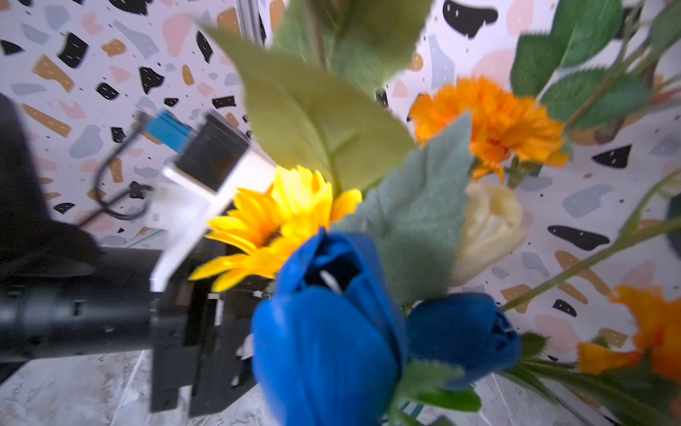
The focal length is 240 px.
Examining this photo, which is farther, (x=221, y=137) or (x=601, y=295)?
(x=601, y=295)

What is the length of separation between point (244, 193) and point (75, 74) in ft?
1.61

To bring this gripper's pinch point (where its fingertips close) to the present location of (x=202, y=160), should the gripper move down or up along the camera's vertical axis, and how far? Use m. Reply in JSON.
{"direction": "up", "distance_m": 0.075}

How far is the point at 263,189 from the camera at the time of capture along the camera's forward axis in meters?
0.13

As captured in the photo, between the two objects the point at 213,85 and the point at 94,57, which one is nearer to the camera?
the point at 94,57

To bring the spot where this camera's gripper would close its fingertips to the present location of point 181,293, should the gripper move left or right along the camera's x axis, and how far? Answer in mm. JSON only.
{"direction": "left", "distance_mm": 82}

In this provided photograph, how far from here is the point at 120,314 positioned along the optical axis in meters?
0.12

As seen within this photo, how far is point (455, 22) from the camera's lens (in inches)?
10.71

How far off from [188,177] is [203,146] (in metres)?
0.02

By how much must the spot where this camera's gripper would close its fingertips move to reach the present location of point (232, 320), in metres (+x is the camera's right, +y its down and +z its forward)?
(-0.054, 0.002, 0.029)

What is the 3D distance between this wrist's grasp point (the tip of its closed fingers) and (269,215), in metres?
0.06

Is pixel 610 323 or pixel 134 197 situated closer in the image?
pixel 610 323

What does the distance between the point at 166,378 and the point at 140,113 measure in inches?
20.28

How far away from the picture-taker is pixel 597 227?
0.866 feet

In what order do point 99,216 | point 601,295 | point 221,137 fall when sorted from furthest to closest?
1. point 99,216
2. point 601,295
3. point 221,137

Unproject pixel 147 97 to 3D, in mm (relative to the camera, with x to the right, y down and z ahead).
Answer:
(-360, -204, 457)

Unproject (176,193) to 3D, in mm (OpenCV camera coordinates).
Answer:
(-87, -9, 130)

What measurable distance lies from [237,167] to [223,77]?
510 mm

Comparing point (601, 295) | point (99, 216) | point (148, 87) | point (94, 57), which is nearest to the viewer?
point (601, 295)

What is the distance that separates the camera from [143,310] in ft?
0.42

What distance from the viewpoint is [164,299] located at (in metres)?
0.12

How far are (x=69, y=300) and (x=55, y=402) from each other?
37.1cm

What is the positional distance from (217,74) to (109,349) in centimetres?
53.8

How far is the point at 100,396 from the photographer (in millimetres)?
324

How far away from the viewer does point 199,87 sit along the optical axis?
0.51 meters

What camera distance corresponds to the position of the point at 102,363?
1.145ft

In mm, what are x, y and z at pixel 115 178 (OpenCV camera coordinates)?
(-445, -62, 482)
